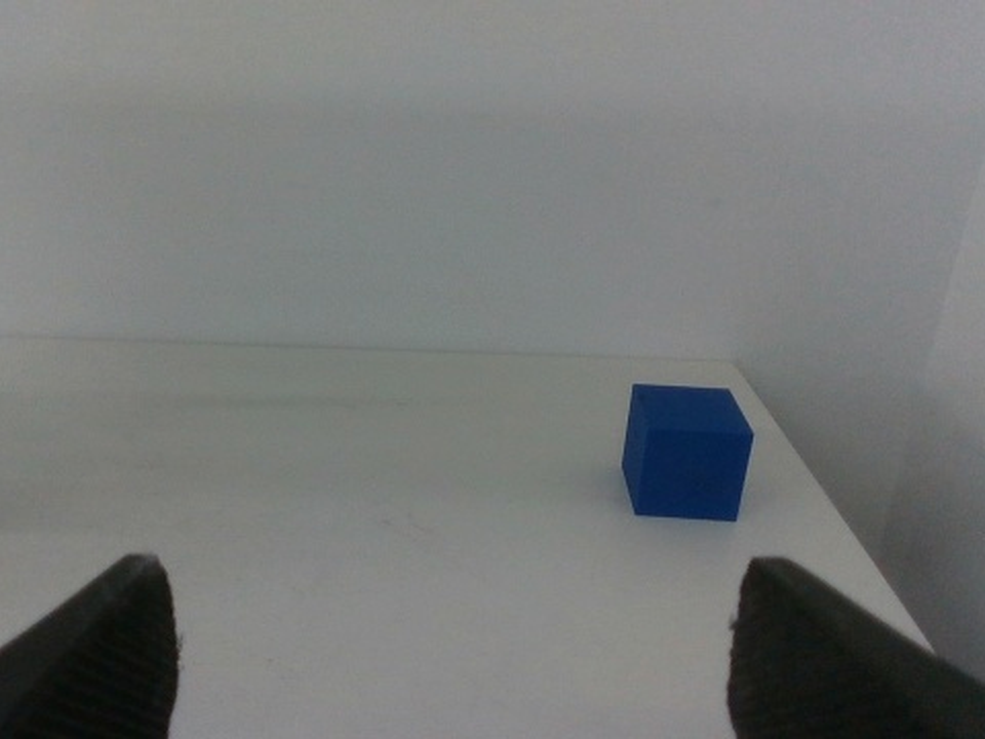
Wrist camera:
What gripper opening do I need for the blue cube? Roughly is fine. Say it as you would aloud.
Answer:
six centimetres
How far does the camera sit from the blue cube? Roughly is fine. Say it as you would aloud.
Answer:
forty-six centimetres
